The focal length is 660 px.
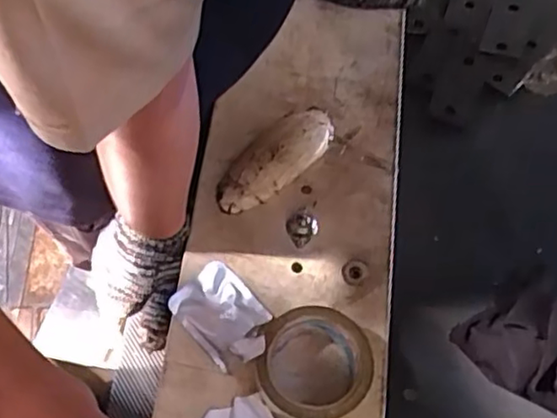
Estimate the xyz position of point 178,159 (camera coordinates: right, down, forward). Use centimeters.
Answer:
(-7.3, -3.5, 47.0)

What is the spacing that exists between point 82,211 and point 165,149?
0.939 ft

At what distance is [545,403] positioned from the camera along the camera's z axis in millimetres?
623

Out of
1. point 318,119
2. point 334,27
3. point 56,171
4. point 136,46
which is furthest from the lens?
point 334,27

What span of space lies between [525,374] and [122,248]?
39.9 centimetres

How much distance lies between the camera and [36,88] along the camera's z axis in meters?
0.32

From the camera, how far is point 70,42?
307 mm

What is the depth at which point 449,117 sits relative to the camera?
77.8 centimetres

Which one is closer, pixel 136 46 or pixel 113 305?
pixel 136 46

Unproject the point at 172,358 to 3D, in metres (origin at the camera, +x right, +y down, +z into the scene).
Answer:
(-0.102, 0.143, 0.615)

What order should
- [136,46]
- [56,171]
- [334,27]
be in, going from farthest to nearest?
[334,27] > [56,171] > [136,46]

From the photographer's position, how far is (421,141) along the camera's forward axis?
2.583ft

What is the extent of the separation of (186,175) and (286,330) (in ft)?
0.61

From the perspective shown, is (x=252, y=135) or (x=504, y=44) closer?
(x=252, y=135)

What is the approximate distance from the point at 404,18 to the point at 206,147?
307 mm

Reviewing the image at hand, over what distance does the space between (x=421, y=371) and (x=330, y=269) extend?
0.13 m

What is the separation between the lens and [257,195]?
679mm

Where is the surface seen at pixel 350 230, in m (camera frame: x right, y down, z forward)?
(0.073, 0.023, 0.682)

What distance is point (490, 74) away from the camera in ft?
2.65

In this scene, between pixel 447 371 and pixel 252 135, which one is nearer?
pixel 447 371

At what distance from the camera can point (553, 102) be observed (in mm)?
736

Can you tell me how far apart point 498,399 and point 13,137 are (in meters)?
0.52

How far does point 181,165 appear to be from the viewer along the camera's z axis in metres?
0.47
